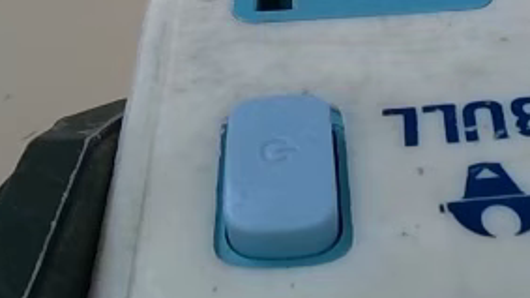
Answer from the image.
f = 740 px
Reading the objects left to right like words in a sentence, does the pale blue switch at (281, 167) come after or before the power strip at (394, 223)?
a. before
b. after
a. before
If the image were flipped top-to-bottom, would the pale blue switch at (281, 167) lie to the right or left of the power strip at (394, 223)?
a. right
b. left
b. left
